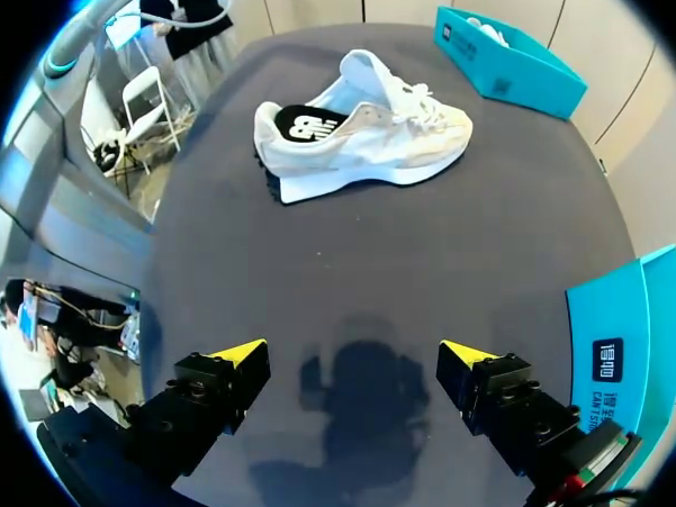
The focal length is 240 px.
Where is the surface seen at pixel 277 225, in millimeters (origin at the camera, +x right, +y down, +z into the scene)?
(-77, -35, 290)

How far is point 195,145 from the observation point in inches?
15.04

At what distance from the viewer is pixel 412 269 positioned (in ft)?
0.826

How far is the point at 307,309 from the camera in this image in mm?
251

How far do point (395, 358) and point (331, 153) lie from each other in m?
0.223

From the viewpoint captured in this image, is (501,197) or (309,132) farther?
(501,197)

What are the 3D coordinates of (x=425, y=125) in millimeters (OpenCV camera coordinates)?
(97, -147, 227)

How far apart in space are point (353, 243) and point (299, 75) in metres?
0.433

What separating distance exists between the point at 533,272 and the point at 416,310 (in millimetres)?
173

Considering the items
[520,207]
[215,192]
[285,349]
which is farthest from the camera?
[215,192]

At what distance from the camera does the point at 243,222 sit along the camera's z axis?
29.9 centimetres

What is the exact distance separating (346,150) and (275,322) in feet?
0.659

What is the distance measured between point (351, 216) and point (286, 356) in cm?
17.9

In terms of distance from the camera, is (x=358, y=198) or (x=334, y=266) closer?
(x=334, y=266)

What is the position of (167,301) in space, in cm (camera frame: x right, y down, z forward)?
(-25.2, 6.8, 27.6)

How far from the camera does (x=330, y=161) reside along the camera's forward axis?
24.2 centimetres

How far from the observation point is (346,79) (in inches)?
8.47

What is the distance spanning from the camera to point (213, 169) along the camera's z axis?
0.346m

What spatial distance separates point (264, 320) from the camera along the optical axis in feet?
0.828

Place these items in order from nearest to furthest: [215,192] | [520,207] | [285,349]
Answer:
[285,349] → [520,207] → [215,192]

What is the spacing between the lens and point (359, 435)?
0.648 feet

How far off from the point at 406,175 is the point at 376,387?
24.7 centimetres

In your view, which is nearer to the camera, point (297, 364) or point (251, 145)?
point (297, 364)
